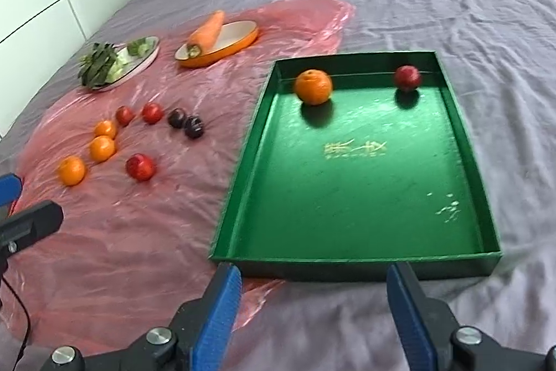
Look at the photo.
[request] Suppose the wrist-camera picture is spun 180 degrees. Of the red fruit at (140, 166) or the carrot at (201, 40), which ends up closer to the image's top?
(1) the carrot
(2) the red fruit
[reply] (2) the red fruit
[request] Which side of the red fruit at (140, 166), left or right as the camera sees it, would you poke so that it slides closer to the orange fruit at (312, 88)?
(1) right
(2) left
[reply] (2) left
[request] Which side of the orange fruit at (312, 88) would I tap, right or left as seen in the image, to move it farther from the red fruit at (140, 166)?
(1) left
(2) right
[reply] (1) left
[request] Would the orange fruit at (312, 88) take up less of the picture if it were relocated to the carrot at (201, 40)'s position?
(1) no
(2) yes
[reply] (2) yes
